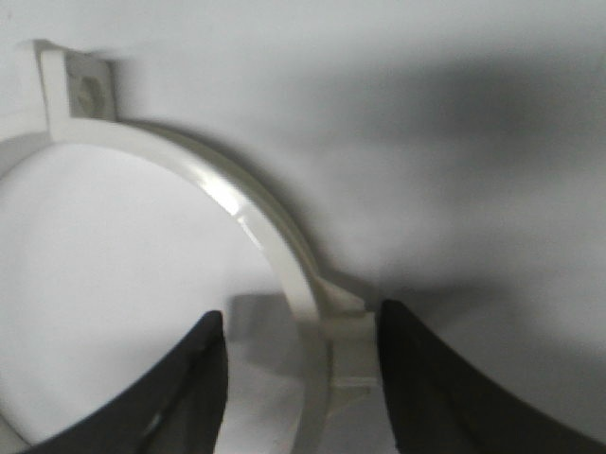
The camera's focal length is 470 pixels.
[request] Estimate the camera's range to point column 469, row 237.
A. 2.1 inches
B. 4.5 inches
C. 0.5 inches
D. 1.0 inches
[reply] B. 4.5 inches
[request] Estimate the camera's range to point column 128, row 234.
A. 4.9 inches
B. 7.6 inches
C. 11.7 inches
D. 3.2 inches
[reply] A. 4.9 inches
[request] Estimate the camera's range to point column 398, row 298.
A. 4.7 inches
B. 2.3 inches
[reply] A. 4.7 inches
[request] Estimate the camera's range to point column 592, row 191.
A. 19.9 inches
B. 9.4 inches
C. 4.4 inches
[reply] C. 4.4 inches
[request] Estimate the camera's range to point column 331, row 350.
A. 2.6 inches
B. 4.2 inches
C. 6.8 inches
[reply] B. 4.2 inches
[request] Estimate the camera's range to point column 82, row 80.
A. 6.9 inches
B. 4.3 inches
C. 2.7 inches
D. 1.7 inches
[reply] B. 4.3 inches
